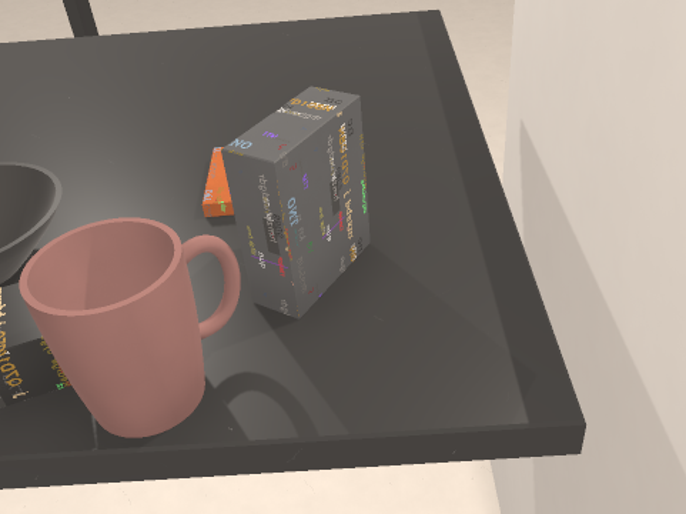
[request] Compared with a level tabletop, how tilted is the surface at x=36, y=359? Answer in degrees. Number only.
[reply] 90
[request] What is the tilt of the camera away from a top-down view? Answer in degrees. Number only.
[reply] 53
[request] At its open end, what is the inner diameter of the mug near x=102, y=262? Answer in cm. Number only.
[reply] 7.4
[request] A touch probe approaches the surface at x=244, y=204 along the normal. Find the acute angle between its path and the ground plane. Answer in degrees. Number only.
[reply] 0
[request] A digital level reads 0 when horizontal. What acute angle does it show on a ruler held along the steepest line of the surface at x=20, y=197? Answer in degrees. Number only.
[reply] 48
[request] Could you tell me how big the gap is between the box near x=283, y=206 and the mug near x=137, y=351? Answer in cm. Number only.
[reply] 2.4
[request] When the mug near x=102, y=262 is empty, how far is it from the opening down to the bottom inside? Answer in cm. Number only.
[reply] 9.8
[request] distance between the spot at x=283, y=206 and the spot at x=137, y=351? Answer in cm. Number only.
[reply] 11.9
